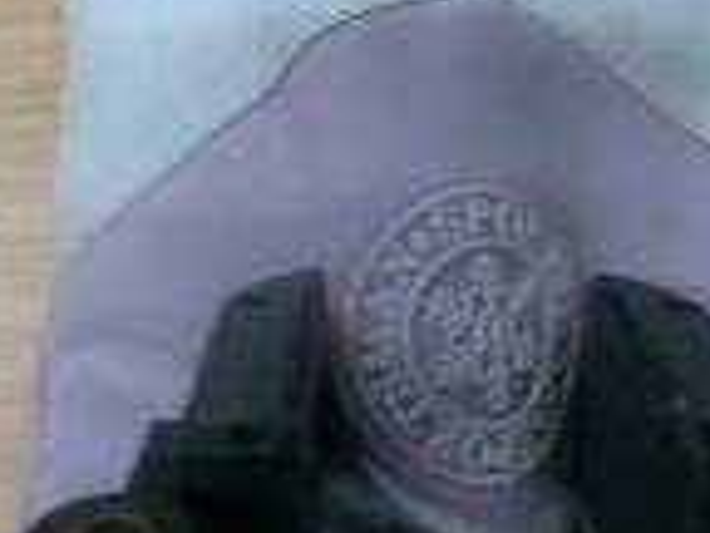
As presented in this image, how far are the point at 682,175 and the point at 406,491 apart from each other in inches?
1.44

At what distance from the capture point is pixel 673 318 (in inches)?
3.49

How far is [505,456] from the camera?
9.0cm

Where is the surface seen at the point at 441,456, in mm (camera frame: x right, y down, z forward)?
(7, 16, 90)

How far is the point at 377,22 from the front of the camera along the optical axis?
97 mm

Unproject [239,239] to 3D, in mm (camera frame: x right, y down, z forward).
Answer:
(-11, -2, 102)

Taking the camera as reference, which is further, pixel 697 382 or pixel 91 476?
pixel 91 476

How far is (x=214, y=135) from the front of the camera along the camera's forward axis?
0.102 m

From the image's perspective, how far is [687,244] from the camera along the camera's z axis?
0.096 meters

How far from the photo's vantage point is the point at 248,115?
101mm

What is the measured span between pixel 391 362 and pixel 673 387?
0.023 m

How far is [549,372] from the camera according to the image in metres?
0.092

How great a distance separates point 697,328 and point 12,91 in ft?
0.365

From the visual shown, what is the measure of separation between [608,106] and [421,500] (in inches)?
1.47

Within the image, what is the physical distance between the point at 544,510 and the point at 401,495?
12mm

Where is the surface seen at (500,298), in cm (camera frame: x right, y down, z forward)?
(1.2, 0.3, 9.0)

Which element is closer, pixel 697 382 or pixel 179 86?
pixel 697 382

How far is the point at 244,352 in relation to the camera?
8.5 centimetres

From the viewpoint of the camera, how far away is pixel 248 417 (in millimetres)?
75

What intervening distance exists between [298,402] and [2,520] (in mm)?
72
